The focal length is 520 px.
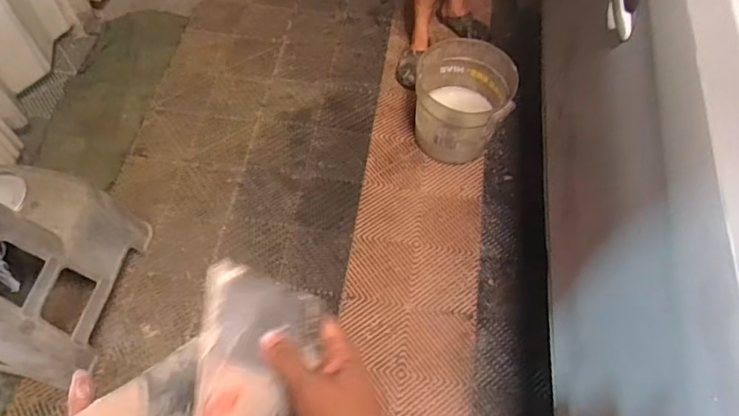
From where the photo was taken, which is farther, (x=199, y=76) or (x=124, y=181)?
(x=199, y=76)

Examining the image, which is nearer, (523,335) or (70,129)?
(523,335)

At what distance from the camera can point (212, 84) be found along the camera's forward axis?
6.241ft

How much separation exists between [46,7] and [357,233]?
4.517ft

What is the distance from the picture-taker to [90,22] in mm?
2032

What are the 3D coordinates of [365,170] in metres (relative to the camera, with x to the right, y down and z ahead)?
(-0.014, -0.128, 1.760)

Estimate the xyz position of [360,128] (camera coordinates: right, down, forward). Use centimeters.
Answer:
(-3.1, -28.3, 183.8)

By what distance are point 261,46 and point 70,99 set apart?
0.719 meters

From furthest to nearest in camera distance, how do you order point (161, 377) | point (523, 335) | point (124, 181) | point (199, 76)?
point (199, 76) → point (124, 181) → point (523, 335) → point (161, 377)

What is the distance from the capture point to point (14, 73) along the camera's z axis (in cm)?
173.5

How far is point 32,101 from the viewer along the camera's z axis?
71.94 inches

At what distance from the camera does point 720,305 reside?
0.655 m

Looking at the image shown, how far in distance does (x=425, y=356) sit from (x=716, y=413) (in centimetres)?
91.4

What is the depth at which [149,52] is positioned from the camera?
1.970 m

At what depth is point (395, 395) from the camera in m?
1.430

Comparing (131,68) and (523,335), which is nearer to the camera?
(523,335)

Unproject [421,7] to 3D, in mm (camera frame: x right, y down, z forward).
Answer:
(189, -731, 1886)

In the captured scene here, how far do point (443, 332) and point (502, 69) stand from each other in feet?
2.824

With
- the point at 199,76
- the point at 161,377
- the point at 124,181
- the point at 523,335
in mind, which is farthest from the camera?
the point at 199,76

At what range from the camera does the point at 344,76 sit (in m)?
1.940

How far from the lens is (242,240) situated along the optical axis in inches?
64.46

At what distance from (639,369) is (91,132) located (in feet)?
5.933

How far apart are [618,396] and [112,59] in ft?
6.455
